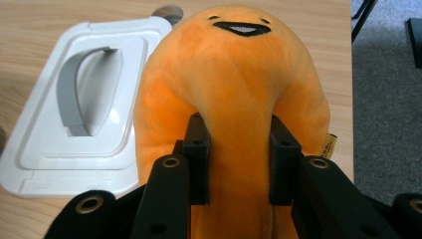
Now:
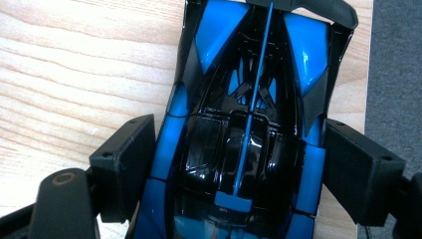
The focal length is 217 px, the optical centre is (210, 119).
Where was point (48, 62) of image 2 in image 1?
out of view
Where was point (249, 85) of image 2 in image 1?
out of view
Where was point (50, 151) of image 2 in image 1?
out of view
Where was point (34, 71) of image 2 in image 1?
out of view
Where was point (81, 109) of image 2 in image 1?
out of view
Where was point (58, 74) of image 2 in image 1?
out of view
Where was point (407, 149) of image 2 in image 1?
out of view
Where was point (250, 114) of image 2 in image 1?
out of view
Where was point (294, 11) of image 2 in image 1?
out of view
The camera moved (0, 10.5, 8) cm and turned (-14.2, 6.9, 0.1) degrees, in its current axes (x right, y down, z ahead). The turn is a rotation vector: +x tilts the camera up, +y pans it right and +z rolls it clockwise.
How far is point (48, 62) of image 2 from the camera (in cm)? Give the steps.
Match in image 1: out of view, so can't triangulate
Estimated depth ≈ 11.4 cm
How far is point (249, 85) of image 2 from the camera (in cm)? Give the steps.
Match in image 1: out of view, so can't triangulate
Estimated depth ≈ 7.8 cm
